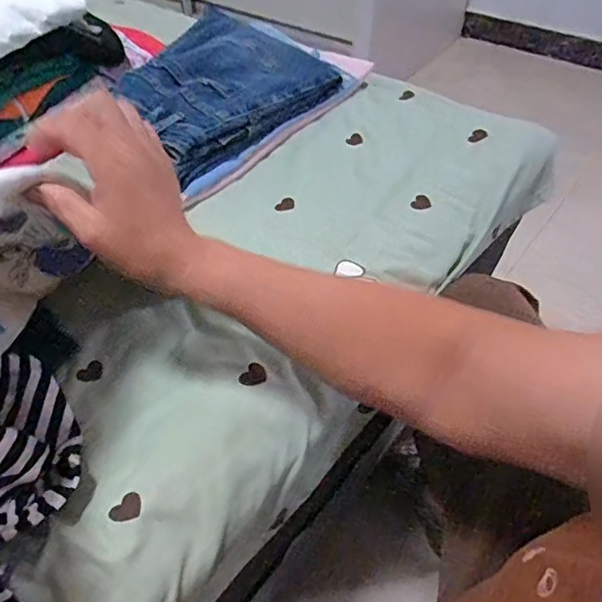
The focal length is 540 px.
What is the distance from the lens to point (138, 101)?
66.7cm

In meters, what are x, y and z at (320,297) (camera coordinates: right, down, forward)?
(0.012, -0.001, 0.391)

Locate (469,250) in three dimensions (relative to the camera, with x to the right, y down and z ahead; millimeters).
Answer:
(186, -54, 615)

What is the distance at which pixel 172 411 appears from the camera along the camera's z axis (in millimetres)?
468

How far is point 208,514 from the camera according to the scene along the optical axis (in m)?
0.42

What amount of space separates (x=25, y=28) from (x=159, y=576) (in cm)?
61.7

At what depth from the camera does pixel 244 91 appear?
68.5 centimetres

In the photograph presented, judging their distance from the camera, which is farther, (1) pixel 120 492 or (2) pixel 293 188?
(2) pixel 293 188

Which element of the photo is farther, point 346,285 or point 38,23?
point 38,23

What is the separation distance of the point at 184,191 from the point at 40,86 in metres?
0.26

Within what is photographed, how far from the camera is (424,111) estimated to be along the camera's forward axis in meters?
0.76

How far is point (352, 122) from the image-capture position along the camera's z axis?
74.5 cm

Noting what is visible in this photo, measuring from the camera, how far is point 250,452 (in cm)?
45.8

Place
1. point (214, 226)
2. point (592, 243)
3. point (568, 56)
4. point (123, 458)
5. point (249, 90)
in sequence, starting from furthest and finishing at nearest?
1. point (568, 56)
2. point (592, 243)
3. point (249, 90)
4. point (214, 226)
5. point (123, 458)

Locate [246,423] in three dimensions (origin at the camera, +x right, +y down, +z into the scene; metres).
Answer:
(-0.049, 0.108, 0.464)

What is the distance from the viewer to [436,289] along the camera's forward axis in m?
0.58

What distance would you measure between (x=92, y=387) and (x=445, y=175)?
1.517 ft

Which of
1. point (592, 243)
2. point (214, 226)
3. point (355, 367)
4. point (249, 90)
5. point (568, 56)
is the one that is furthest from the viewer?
point (568, 56)

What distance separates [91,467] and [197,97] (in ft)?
1.52

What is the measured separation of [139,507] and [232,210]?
13.81 inches

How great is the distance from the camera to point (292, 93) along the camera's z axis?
71.2 centimetres

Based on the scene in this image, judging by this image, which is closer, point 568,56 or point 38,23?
point 38,23

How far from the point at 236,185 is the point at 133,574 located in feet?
1.41
